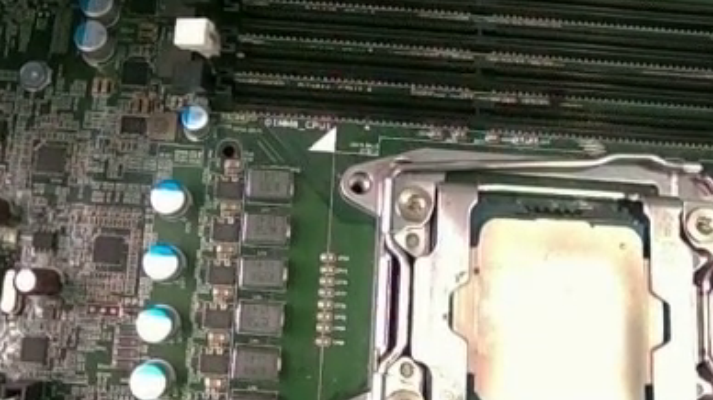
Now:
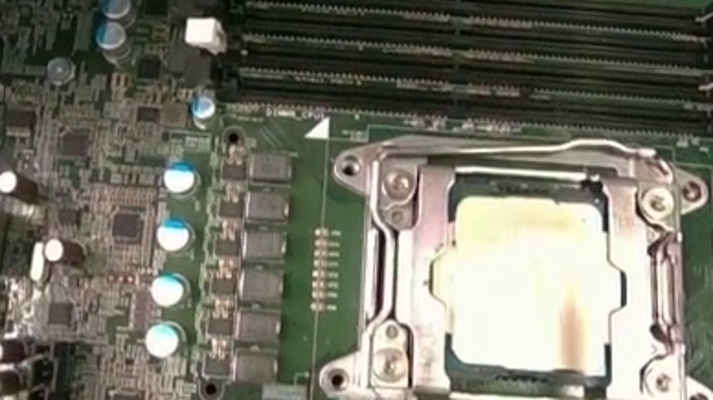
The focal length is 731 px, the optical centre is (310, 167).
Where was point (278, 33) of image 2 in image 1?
[278, 34]
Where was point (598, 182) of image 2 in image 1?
[637, 201]
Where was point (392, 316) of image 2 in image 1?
[407, 353]
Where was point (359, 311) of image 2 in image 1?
[370, 347]
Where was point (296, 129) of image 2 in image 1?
[299, 141]
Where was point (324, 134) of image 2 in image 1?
[330, 147]
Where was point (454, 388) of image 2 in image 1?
out of view
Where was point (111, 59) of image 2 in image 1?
[92, 62]
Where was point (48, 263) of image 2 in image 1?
[20, 293]
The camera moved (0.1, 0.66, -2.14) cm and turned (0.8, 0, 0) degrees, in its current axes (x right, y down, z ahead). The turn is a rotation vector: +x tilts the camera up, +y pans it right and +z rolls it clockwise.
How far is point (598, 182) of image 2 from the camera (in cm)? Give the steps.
Same point in image 1: (637, 201)
Lens distortion: small
Corrected for the turn = (637, 201) rotated by (-0.8, 0, 0) degrees = (637, 211)
Parallax in x = 637 − 598 = 39 px
Pixels from centre = 637 − 310 = 327 px
Depth = (focal length × move right − pixels from centre × move ahead) / parallax = (731 × 0.1 − 327 × (-2.14)) / 39 = (73.1 − (-699.78)) / 39 = 772.88 / 39 = 19.8 cm
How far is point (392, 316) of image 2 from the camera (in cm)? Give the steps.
Same point in image 1: (407, 353)
Lens distortion: small
Corrected for the turn = (407, 353) rotated by (-0.8, 0, 0) degrees = (407, 364)
Parallax in y = 364 − 316 = 48 px
Pixels from centre = 364 − 167 = 197 px
Depth = (focal length × move down − pixels from centre × move ahead) / parallax = (731 × 0.66 − 197 × (-2.14)) / 48 = (482.46 − (-421.58)) / 48 = 904.04 / 48 = 18.8 cm
